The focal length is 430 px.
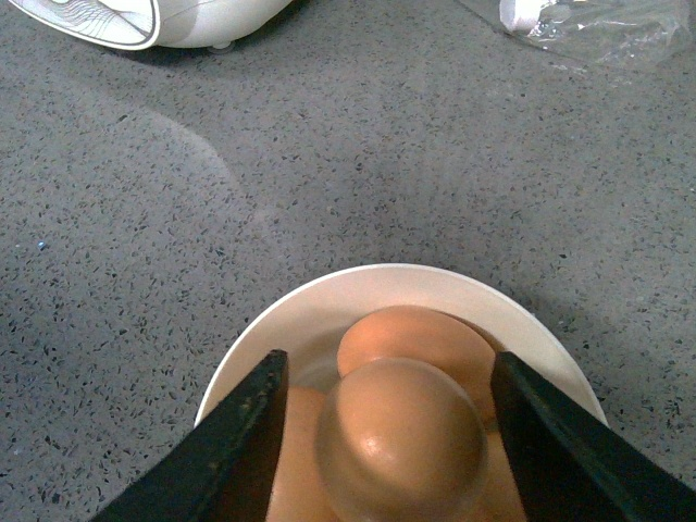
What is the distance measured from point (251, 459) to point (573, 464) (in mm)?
53

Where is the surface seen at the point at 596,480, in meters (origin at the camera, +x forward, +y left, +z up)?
(0.064, -0.037, -0.032)

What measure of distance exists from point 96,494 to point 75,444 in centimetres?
2.1

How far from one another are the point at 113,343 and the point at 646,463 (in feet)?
0.614

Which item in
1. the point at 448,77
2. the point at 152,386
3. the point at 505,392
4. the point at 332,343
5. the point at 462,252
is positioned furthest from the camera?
the point at 448,77

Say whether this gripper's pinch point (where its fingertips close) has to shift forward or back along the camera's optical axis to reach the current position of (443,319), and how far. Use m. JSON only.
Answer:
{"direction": "forward", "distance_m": 0.042}

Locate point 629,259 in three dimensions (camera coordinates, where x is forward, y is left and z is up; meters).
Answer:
(0.192, -0.125, 0.003)

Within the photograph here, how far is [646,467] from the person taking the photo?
0.064m

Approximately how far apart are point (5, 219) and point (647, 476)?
272mm

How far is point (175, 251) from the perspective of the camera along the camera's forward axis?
203mm

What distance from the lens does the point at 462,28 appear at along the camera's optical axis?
0.906ft

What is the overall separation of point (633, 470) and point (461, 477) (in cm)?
3.2

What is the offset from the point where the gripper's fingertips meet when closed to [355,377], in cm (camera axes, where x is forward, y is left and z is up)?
(-0.6, 0.6, -0.2)

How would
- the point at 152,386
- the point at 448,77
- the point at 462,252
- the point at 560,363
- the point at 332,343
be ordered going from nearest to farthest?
the point at 560,363 → the point at 332,343 → the point at 152,386 → the point at 462,252 → the point at 448,77

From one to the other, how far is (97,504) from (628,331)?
0.704 feet

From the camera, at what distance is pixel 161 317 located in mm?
188

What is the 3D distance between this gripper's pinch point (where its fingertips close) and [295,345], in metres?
0.050

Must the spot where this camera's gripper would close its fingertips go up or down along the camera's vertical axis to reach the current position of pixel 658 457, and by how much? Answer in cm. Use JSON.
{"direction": "down", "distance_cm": 4.6}

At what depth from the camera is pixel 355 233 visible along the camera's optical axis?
0.204m

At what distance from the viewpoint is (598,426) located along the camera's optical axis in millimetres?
73

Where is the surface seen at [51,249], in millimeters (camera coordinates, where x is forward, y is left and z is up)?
(207, 143, 8)

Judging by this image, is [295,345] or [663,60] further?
[663,60]

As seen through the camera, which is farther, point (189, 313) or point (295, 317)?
point (189, 313)

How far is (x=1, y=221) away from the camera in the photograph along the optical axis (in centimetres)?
21.7

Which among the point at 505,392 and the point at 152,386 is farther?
the point at 152,386

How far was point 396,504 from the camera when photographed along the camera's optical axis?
3.31 inches

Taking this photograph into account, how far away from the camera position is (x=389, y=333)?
0.139 metres
